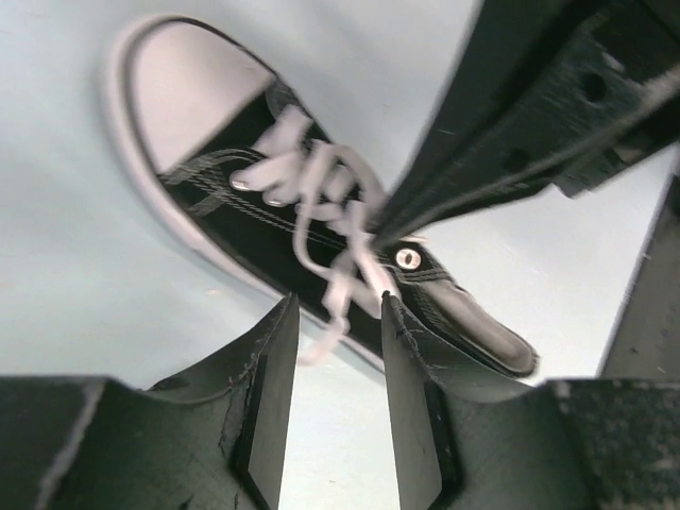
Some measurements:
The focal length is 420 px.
In this image, the depth of the point at x=58, y=168 is roughly 19 centimeters.
Measured from the camera, the point at x=640, y=103 is 9 centimeters away.
The Euclidean distance from the point at x=429, y=342 to the point at x=99, y=150 measures 18 centimeters.
The 3D distance between the point at x=640, y=103 and the point at x=394, y=282 comes to 13 centimeters.
The camera sees the point at x=157, y=224 at a depth of 21 centimeters.
Comparing the point at x=99, y=150 and the point at x=429, y=342, the more distant object is the point at x=99, y=150.
